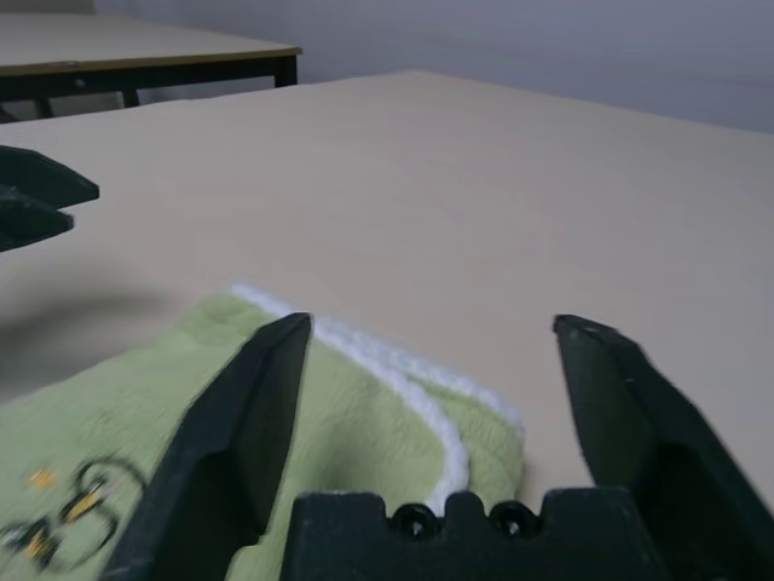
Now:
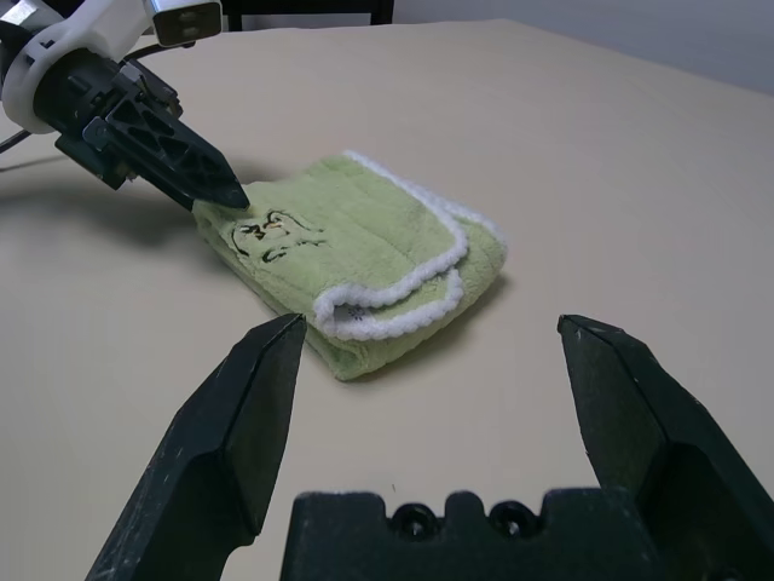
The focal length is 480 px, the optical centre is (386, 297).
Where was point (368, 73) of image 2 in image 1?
[273, 145]
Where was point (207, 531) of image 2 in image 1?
on the gripper
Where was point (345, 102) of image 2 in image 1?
[245, 188]
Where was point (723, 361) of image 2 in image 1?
out of view
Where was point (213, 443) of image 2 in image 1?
on the gripper
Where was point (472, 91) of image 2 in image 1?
[399, 152]
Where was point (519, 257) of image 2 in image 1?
[533, 418]
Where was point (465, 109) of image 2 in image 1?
[396, 177]
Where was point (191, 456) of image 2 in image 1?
on the gripper
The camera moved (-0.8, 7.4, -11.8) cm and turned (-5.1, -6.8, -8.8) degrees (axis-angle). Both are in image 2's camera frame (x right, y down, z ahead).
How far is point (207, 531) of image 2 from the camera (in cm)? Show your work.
Match in image 1: it moves with the camera, so can't triangulate
Depth by eye ≈ 7.9 cm
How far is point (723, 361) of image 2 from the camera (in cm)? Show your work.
Match in image 1: out of view, so can't triangulate
Depth by eye ≈ 27.1 cm
